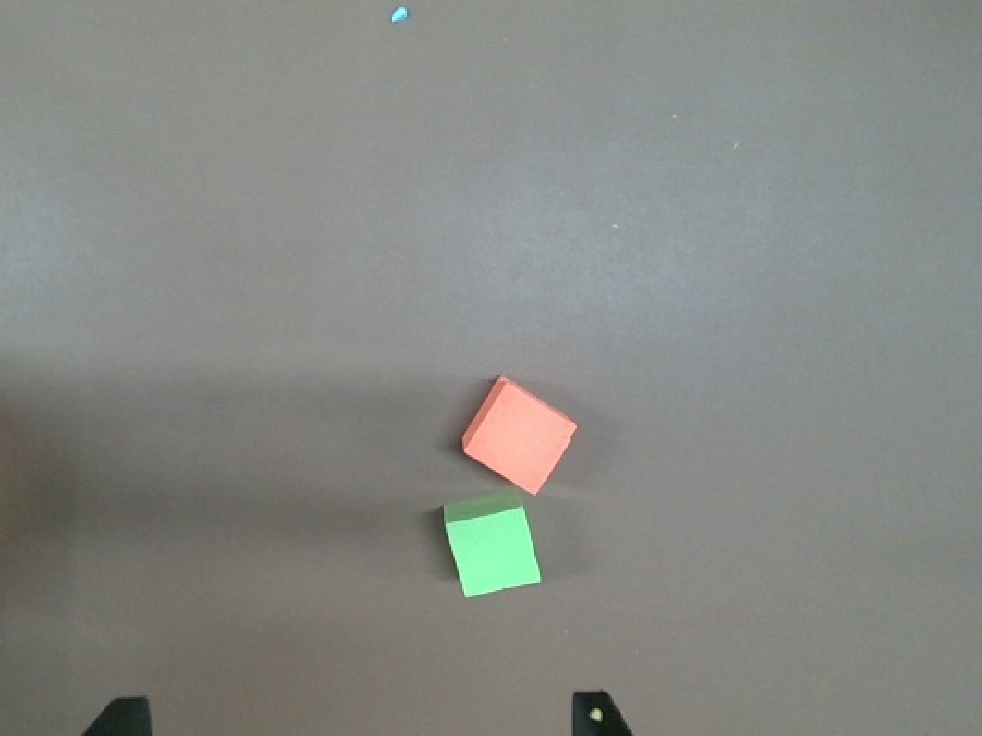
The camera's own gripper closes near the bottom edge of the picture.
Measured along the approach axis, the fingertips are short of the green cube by 35.8 cm.
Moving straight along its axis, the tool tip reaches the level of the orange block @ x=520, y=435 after 35.2 cm.
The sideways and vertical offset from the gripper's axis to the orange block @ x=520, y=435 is 9.2 cm right and 2.4 cm up.
